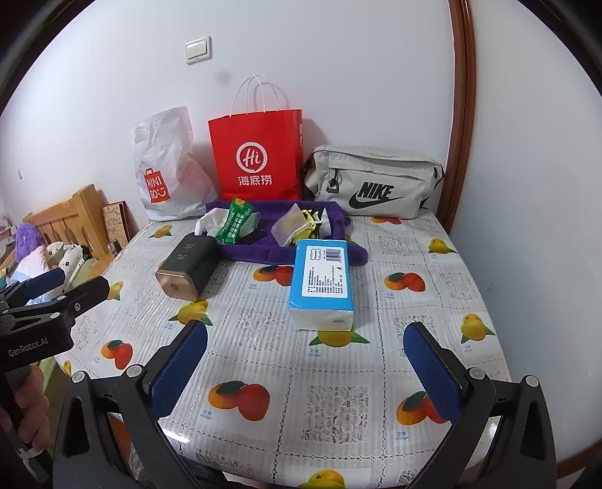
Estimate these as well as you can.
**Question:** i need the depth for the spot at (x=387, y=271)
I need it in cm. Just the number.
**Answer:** 43.6

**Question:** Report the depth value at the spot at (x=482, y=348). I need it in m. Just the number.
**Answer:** 0.273

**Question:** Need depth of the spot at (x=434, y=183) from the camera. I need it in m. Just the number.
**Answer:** 0.578

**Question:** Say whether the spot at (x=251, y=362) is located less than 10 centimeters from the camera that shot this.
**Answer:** no

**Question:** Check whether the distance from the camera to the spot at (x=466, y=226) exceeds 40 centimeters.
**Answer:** yes

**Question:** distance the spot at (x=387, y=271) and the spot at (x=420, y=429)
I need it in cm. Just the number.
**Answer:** 30.0

